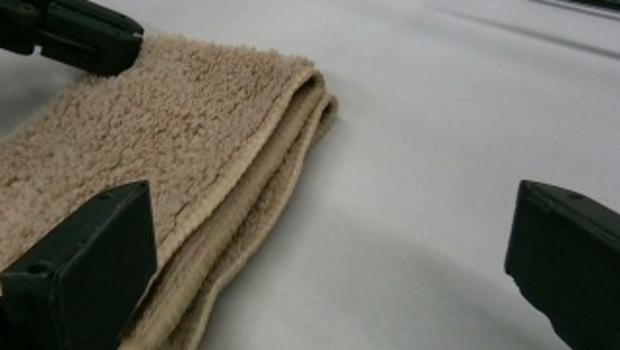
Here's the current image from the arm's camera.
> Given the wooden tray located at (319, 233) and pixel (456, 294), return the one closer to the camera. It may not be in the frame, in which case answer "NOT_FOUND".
NOT_FOUND
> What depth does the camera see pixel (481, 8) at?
About 0.189 meters
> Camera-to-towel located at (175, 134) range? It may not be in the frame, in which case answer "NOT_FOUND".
About 0.161 meters
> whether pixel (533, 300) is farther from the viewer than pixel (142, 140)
No
